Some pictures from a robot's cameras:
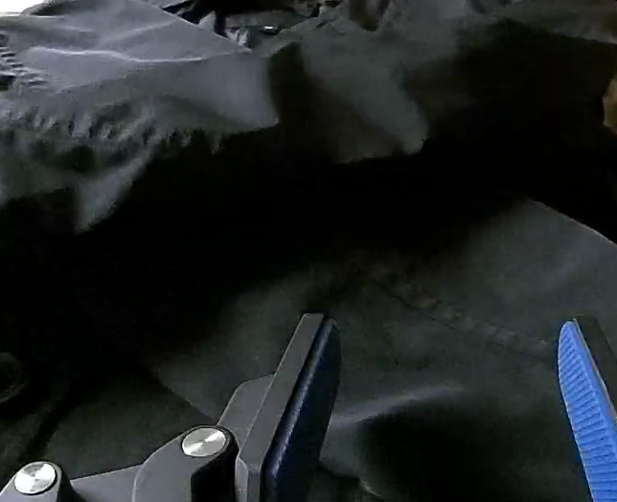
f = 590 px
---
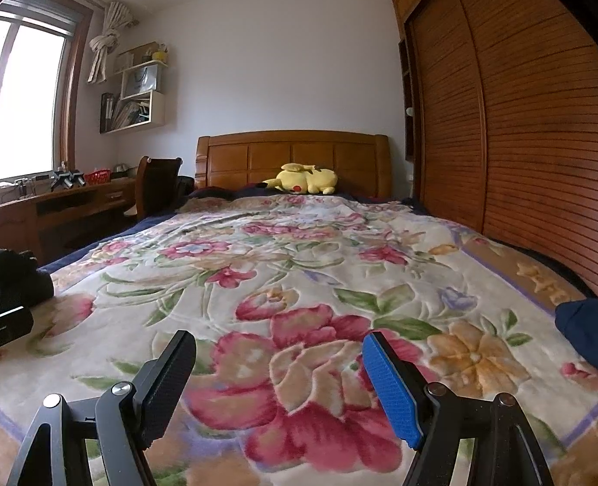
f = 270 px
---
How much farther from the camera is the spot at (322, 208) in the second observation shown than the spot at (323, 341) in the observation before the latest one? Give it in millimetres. 1320
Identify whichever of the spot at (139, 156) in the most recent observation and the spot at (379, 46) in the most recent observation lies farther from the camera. spot at (139, 156) in the most recent observation
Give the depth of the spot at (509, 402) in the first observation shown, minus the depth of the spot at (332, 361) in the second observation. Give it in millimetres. -162
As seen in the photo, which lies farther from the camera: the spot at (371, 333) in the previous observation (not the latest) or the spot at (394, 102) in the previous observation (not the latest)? spot at (394, 102) in the previous observation (not the latest)
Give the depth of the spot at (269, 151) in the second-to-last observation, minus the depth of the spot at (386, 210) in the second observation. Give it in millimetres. -1241
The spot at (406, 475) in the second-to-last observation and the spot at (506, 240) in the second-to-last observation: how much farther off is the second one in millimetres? 41
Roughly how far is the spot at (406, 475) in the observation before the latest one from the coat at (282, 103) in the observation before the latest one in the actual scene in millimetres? 110
